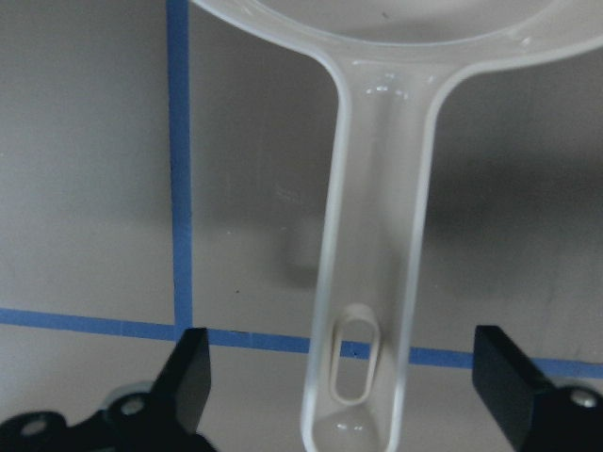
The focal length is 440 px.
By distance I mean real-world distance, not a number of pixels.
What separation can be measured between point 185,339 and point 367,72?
0.435ft

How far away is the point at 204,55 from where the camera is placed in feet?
0.65

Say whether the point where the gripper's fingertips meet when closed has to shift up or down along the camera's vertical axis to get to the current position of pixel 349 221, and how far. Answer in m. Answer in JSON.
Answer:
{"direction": "up", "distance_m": 0.040}

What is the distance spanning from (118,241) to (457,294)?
176 mm

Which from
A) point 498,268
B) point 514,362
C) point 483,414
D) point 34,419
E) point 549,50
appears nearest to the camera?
point 34,419

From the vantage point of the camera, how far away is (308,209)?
0.710ft

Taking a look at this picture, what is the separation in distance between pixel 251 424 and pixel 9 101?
0.692ft

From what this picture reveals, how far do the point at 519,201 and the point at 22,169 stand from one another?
24.4 cm

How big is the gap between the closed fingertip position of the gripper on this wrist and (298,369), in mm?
94

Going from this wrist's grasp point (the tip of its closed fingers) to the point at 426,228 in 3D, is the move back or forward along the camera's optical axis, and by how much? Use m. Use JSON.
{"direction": "forward", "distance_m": 0.056}

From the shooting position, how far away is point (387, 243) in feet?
0.71

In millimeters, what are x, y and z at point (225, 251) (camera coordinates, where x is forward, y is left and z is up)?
(225, 43, -14)

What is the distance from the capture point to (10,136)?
21.5cm

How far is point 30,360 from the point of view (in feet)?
0.82

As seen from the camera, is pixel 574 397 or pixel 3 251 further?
pixel 3 251

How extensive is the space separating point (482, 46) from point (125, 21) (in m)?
0.16

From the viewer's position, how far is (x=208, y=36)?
7.73 inches

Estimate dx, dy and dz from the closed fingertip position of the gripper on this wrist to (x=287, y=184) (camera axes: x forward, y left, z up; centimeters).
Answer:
(5.4, 2.2, 5.8)

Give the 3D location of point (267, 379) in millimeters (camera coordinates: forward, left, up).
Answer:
(245, 23, -86)

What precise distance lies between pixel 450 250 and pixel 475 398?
8.8cm

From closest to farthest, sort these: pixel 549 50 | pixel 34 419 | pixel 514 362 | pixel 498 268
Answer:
pixel 34 419
pixel 514 362
pixel 549 50
pixel 498 268

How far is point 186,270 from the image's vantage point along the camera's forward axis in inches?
9.04

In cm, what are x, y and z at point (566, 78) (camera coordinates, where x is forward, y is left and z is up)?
(19.3, -11.3, 6.4)

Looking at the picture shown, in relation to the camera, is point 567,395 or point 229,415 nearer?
point 567,395

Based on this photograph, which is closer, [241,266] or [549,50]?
[549,50]

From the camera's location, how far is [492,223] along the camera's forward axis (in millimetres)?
213

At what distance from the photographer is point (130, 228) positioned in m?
0.23
